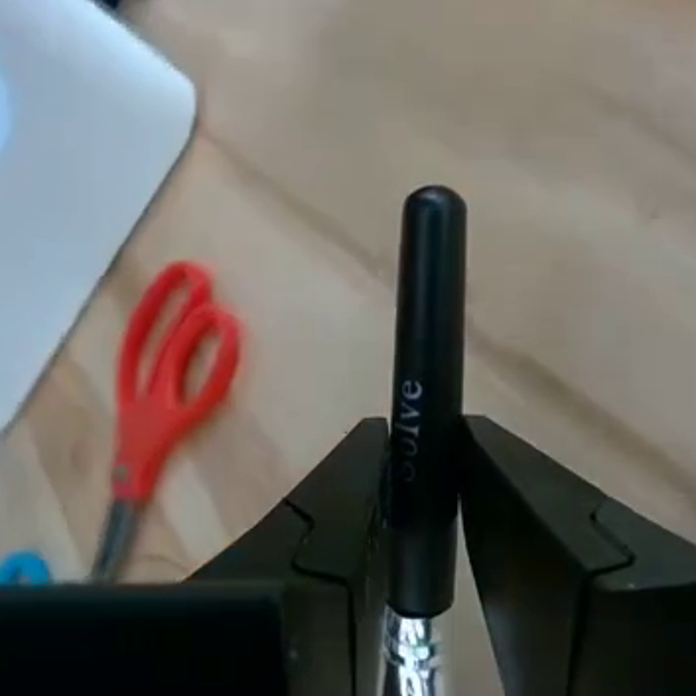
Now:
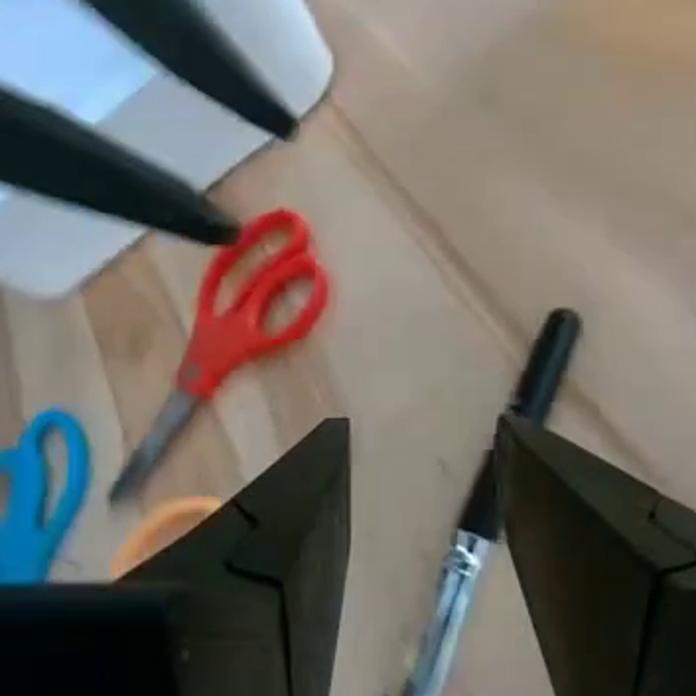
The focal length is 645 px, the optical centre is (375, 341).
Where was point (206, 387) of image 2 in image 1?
[143, 485]
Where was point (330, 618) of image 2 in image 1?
on the gripper
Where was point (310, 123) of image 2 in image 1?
[189, 160]
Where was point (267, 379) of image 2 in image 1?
[200, 459]
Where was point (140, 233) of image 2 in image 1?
[60, 337]
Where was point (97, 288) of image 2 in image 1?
[36, 410]
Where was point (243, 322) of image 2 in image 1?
[162, 397]
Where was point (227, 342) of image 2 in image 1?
[153, 424]
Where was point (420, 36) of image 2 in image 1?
[272, 27]
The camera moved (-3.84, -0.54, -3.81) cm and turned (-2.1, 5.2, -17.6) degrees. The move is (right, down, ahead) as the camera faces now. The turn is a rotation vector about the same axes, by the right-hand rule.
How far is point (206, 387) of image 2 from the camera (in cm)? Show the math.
In image 1: (143, 485)
Lens distortion: small
Corrected for the turn = (143, 485) rotated by (2.1, -5.2, 17.6) degrees = (46, 378)
Shift in x = 46 − 206 = -160 px
Pixels from centre = 46 − 375 = -329 px
Depth = (focal length × move right − pixels from centre × move ahead) / shift = (645 × (-3.84) − (-329) × (-3.81)) / (-160) = (-2476.8 − 1253.49) / (-160) = -3730.29 / (-160) = 23.3 cm
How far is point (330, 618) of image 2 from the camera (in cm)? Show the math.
In image 1: it moves with the camera, so can't triangulate
Depth by eye ≈ 8.5 cm
